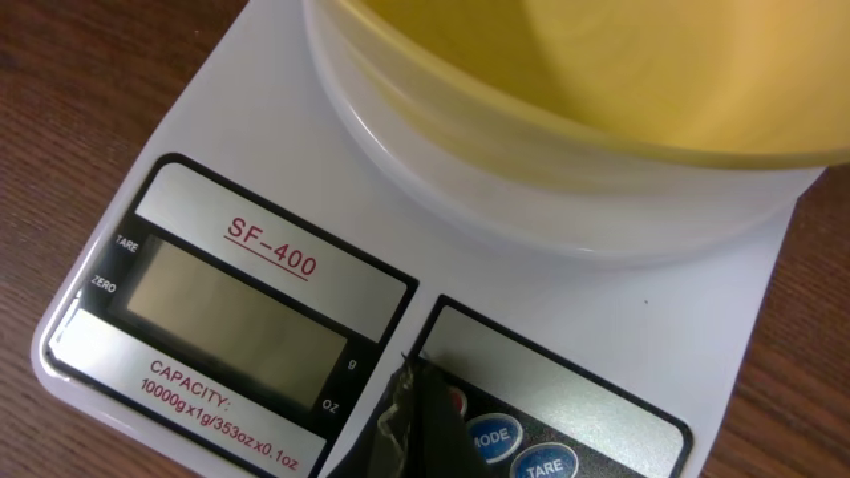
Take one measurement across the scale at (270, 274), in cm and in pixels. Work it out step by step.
Physical span ≈ 15.2 cm
Opposite edges: (124, 182), (715, 434)
Span in the image = sqrt((715 - 124)^2 + (434 - 182)^2) = 642 px
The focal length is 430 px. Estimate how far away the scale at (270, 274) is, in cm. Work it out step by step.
Distance = focal length * physical span / span in the image = 430 * 15.2 / 642 = 10.2 cm
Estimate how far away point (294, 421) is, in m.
0.098
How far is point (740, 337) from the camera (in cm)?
10.4
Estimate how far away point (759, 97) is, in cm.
8.4
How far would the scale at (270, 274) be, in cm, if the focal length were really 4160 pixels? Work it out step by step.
Distance = focal length * physical span / span in the image = 4160 * 15.2 / 642 = 98.5 cm
